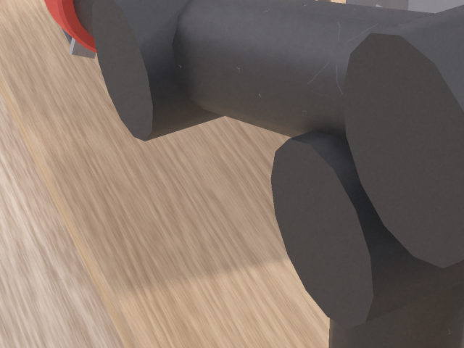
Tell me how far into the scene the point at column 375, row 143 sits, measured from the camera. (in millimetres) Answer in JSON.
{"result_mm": 385}
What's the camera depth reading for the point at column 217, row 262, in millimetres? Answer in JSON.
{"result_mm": 732}
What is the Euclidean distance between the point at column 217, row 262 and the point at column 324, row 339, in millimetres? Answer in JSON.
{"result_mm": 96}
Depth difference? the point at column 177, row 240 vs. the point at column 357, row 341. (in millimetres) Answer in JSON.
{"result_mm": 264}
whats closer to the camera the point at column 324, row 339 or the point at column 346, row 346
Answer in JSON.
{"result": "point at column 346, row 346"}
